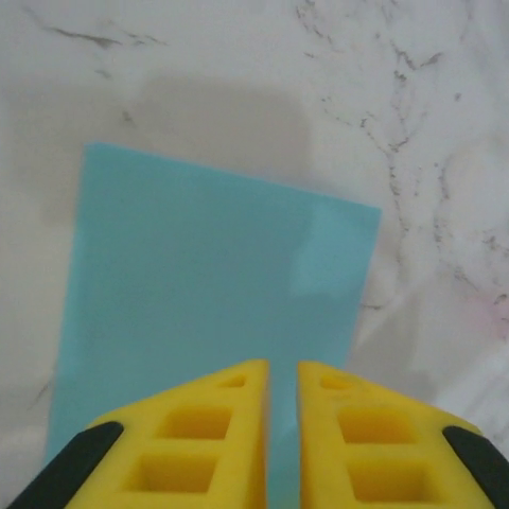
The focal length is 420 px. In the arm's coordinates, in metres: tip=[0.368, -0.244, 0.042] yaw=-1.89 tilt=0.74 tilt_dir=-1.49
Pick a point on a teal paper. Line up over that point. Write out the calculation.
Teal paper: at (207, 269)
Where the gripper would land: (210, 332)
Gap right in the picture ≈ 0.000 m
Gap up in the picture ≈ 0.019 m
Picture right, in the arm's axes = (cos(yaw), sin(yaw)) = (cos(-1.89), sin(-1.89)) = (-0.314, -0.949)
Picture up, in the arm's axes = (-sin(yaw), cos(yaw)) = (0.949, -0.314)
Move = gap right × picture right + gap up × picture up = 0.000 × (-0.314, -0.949) + 0.019 × (0.949, -0.314) = (0.018, -0.006) m
New position = tip + move = (0.368, -0.244) + (0.018, -0.006) = (0.386, -0.250) m
Length of the move = √(0.018² + (-0.006)²) = 0.019 m
Lined up already (within 0.02 m)? 0.019 < 0.02, so yes
